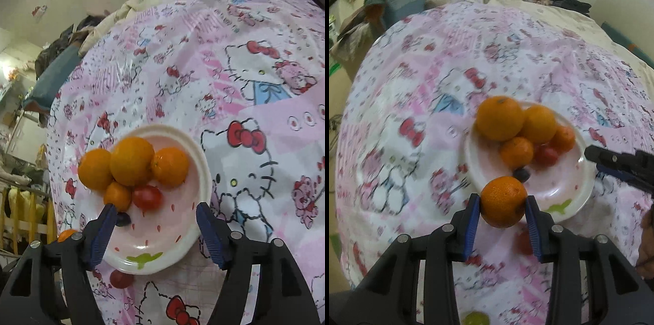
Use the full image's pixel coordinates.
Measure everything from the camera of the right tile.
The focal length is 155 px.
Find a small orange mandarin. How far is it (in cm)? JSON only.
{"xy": [503, 202], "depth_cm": 11.0}
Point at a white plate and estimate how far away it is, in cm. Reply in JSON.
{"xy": [550, 184], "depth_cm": 21.8}
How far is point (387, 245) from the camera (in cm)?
12.2
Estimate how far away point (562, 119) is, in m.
0.252
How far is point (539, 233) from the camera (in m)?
0.072
